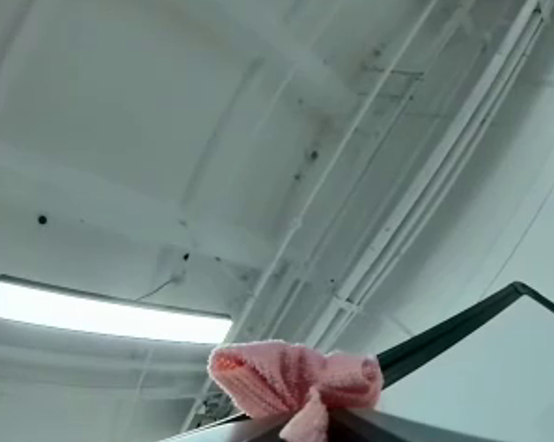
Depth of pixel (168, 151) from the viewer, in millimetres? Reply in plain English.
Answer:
In camera coordinates, pixel (168, 151) has a depth of 2001 millimetres.
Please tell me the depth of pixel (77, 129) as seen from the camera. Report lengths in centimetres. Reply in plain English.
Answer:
The distance between the lens and pixel (77, 129) is 165.9 centimetres.
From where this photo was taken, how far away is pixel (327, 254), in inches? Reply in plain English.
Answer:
Pixel (327, 254) has a depth from the camera of 97.7 inches.
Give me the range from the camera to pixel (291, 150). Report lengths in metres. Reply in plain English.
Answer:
The estimated depth of pixel (291, 150) from the camera is 2.438 metres.
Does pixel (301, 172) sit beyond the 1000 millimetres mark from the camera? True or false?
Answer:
True
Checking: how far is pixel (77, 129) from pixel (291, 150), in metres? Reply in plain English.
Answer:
The actual distance between pixel (77, 129) and pixel (291, 150) is close to 1.615 metres.
